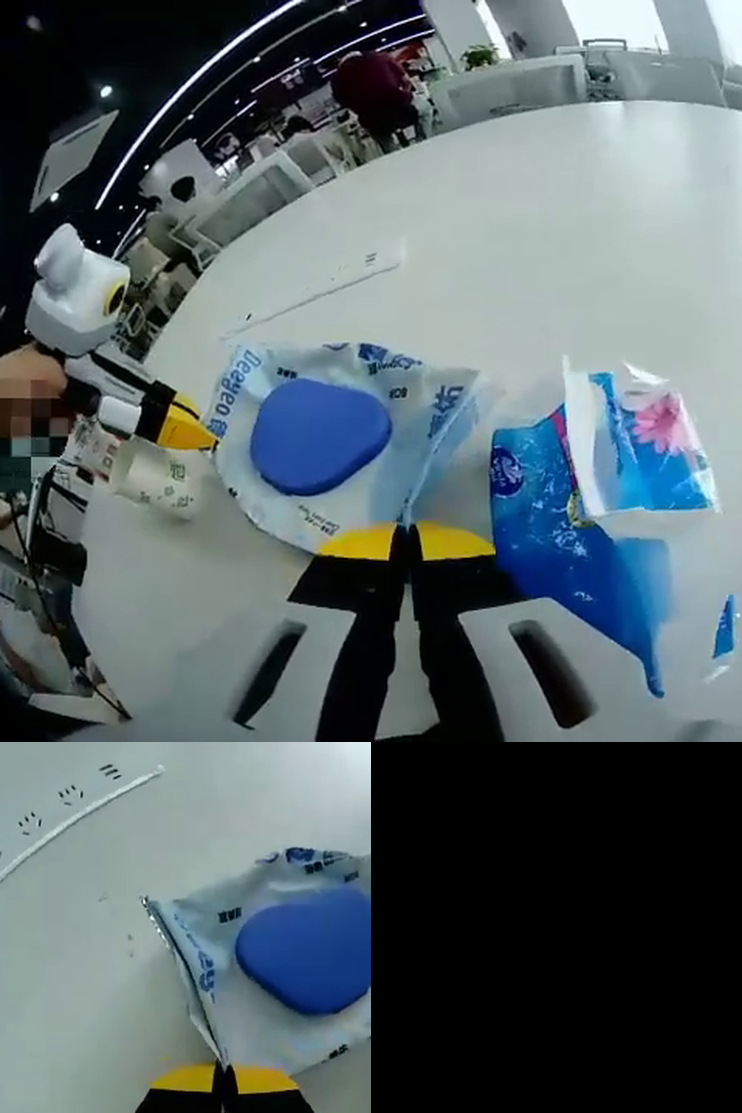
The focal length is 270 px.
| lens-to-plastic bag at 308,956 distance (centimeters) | 15.1 |
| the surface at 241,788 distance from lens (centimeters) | 22.7 |
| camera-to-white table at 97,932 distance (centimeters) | 18.0 |
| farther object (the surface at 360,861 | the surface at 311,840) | surface at 311,840 |
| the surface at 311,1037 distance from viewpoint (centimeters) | 14.0 |
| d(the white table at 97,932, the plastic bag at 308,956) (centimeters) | 13.8 |
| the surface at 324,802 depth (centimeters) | 23.3 |
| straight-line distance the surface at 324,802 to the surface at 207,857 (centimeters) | 14.9 |
